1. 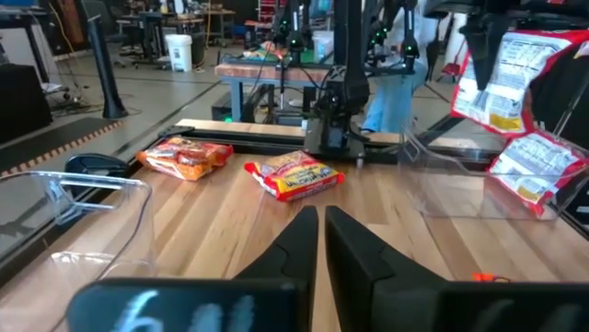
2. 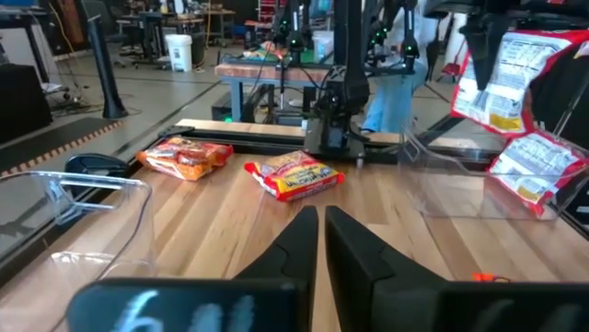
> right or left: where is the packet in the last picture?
Left
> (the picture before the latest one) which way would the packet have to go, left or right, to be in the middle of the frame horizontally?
Right
